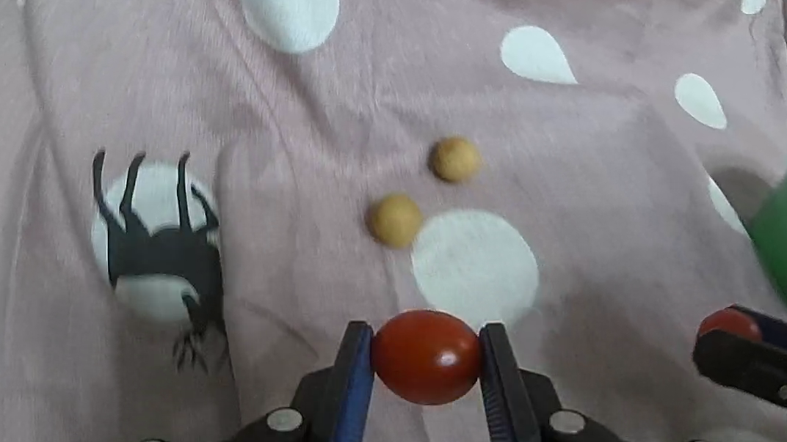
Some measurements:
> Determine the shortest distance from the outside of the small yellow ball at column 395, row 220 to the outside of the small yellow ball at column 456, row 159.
Approximately 1.4 in
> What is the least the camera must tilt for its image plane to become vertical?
Approximately 52 deg
